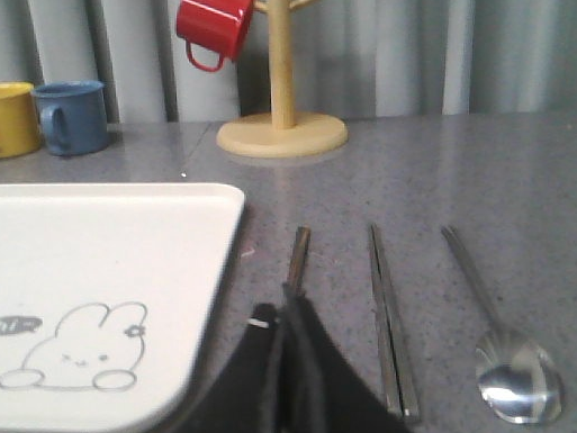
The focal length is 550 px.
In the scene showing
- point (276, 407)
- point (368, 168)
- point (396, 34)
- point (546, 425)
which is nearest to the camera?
point (276, 407)

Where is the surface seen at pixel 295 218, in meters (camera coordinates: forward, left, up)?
(0.428, -0.005, -0.002)

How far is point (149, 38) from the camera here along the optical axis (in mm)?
695

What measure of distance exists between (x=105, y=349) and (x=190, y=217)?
0.521ft

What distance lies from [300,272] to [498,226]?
0.510ft

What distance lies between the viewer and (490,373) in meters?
0.266

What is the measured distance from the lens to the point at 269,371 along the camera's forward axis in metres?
0.086

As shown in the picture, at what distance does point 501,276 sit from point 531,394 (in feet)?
0.338

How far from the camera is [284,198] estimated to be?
46.7 cm

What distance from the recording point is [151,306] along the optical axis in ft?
1.054

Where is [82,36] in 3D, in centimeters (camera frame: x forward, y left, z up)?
(68.7, 26.0, 22.7)

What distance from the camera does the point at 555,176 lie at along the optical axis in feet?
1.621

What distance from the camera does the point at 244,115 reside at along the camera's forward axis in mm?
727

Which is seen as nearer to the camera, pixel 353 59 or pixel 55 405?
pixel 55 405

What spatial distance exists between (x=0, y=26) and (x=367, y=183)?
51.7cm

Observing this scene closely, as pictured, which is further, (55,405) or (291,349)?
(55,405)

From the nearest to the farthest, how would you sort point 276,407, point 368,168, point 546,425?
point 276,407
point 546,425
point 368,168

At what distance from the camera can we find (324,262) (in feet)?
1.199

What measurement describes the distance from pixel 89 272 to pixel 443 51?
1.663 feet

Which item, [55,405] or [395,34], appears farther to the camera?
[395,34]

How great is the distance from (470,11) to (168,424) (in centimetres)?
57.9

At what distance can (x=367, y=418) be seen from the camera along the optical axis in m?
0.073

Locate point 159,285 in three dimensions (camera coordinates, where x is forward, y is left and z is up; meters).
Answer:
(0.343, 0.080, -0.042)
